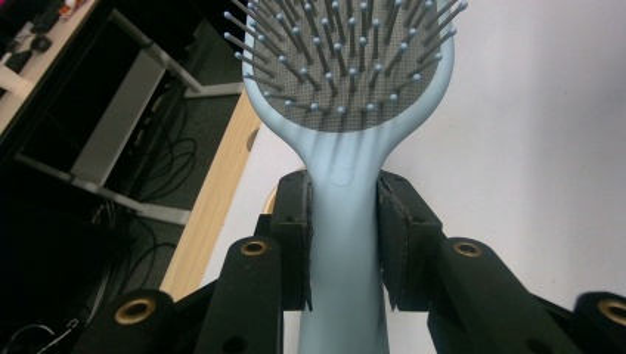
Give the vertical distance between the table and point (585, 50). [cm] 0
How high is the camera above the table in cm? 33
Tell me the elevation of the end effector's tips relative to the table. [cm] 23
